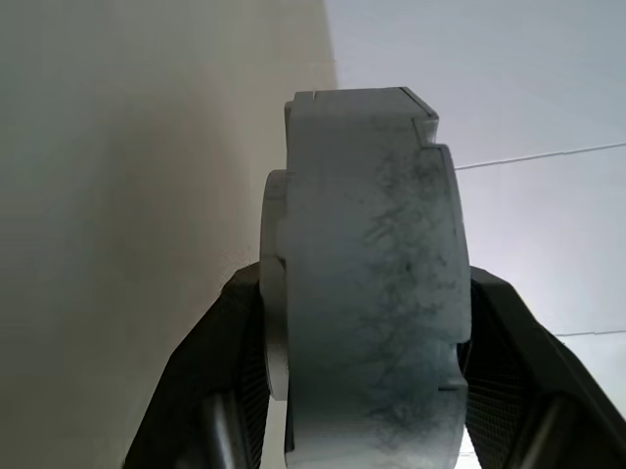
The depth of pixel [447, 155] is seven centimetres.
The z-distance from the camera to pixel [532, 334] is six centimetres.
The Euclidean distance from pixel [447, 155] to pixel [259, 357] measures five centimetres.
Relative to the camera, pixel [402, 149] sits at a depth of seven centimetres.
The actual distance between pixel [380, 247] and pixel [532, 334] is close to three centimetres.
